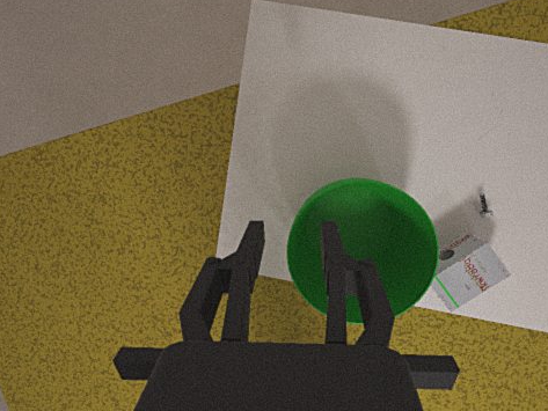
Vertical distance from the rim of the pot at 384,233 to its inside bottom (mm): 83 mm
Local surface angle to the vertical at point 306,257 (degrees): 16 degrees
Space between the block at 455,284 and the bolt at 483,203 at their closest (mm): 21 mm
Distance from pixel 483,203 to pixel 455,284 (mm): 91 mm
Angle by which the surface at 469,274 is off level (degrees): 0 degrees
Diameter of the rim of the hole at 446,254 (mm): 17 mm
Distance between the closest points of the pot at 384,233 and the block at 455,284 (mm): 25 mm
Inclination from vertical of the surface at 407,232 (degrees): 14 degrees
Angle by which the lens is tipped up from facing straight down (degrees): 14 degrees
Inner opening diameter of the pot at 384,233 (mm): 122 mm
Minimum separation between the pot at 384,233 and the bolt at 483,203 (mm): 84 mm
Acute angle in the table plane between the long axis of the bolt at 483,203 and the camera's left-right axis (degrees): 73 degrees
